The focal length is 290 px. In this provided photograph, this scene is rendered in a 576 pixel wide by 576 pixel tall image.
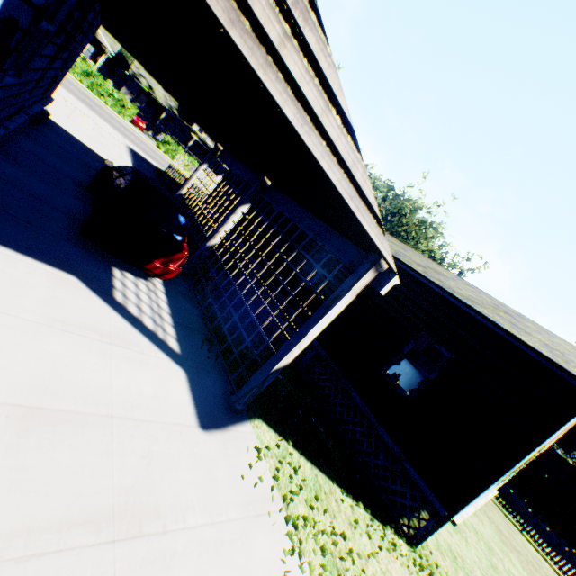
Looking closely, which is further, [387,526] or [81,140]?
[81,140]

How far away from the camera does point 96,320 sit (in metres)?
4.43

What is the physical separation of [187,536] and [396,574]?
13.9ft

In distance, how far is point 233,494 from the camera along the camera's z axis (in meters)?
3.78

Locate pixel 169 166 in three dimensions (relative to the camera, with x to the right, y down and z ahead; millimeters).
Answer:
(-8399, -8590, 20438)

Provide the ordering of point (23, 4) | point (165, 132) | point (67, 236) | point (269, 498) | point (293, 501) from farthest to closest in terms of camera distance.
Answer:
point (165, 132), point (67, 236), point (293, 501), point (269, 498), point (23, 4)

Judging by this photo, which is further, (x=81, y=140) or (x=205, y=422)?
(x=81, y=140)

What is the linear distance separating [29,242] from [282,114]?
15.5 feet

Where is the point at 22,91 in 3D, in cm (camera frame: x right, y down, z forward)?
(-417, -309, 453)

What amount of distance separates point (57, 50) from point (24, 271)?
3848 mm

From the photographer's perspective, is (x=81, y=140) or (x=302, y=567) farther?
(x=81, y=140)

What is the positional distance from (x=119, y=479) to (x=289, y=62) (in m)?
4.22

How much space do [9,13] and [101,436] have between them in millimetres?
3813

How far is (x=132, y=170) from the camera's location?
7047 millimetres

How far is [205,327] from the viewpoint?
22.8 feet

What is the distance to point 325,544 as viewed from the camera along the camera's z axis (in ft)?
13.6

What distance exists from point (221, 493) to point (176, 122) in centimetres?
5536

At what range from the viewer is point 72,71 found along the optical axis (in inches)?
1054

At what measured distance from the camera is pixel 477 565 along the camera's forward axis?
25.4 ft

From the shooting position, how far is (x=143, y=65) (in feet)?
28.3

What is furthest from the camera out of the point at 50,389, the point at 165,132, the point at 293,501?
the point at 165,132

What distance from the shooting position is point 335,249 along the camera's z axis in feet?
18.1

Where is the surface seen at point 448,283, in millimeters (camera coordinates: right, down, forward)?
(4515, -139, 8094)
